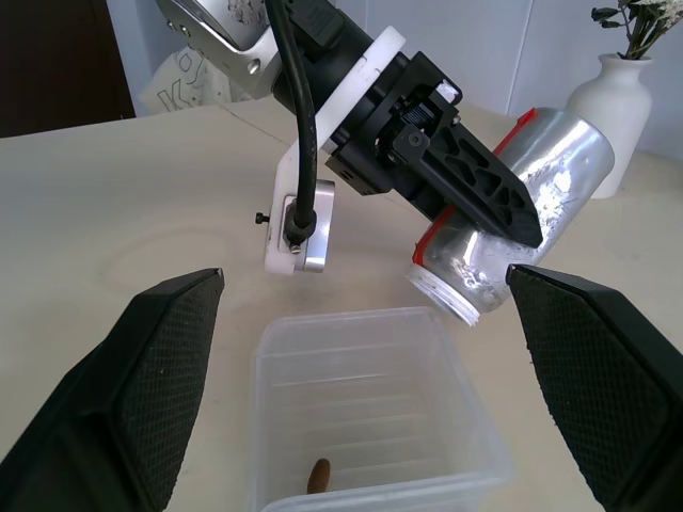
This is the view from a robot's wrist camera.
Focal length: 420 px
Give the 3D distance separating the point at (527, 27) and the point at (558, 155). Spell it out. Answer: six hundred twenty-nine millimetres
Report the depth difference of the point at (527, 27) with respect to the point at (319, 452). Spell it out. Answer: four hundred seventy-nine millimetres
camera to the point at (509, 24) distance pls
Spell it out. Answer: seven hundred eleven millimetres
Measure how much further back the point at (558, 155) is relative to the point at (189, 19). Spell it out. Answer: thirty millimetres
